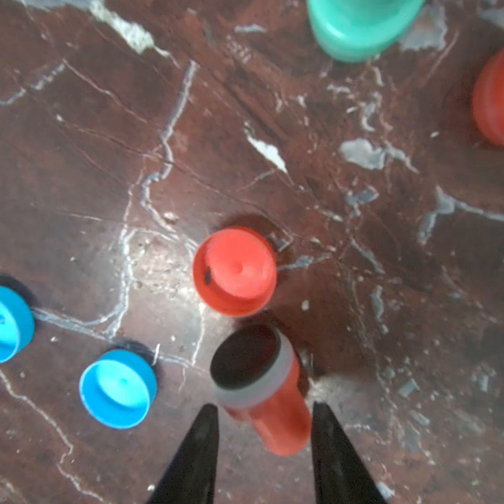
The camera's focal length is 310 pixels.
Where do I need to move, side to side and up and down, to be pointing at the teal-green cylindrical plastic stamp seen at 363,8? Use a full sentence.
In the wrist camera view, aligning the jaws with the teal-green cylindrical plastic stamp seen at 363,8 takes a move of 1.9 centimeters right and 9.9 centimeters up.

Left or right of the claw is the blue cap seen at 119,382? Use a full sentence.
To grasp the blue cap seen at 119,382, the jaws have to slide left.

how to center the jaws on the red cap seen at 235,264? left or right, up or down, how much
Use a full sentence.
Aligning the claw with the red cap seen at 235,264 in the tool frame takes 1.0 centimeters left and 3.8 centimeters up.

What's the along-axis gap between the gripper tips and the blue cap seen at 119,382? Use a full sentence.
Along where the gripper points, the separation between its tips and the blue cap seen at 119,382 is 2.0 centimeters.

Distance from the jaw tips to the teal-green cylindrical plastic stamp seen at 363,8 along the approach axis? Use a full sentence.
Moving straight along its axis, the tool tip reaches the level of the teal-green cylindrical plastic stamp seen at 363,8 after 1.2 centimeters.

